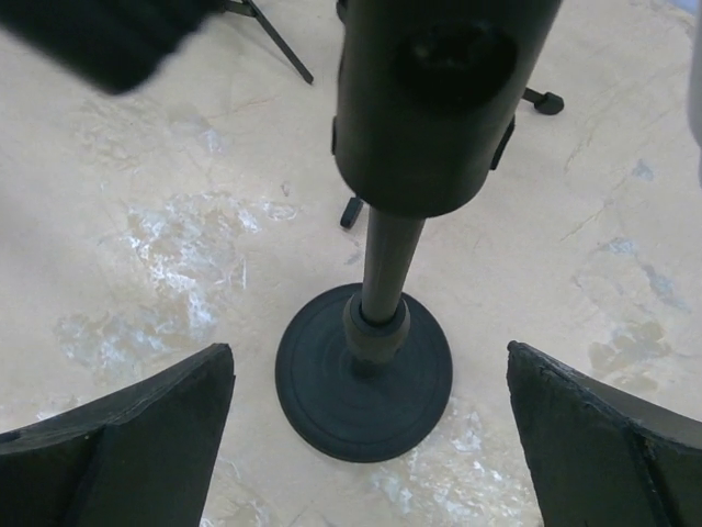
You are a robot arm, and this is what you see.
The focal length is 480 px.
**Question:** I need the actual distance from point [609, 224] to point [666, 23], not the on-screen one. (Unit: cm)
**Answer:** Roughly 21.6 centimetres.

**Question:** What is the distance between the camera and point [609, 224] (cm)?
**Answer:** I'd say 33.8 centimetres.

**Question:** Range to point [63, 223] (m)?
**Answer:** It's 0.335 metres away.

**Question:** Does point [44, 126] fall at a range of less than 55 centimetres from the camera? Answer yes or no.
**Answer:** yes

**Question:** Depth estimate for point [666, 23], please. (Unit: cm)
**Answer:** 40.7 centimetres.

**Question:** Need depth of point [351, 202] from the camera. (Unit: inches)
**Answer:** The camera is 13.0 inches from point [351, 202].

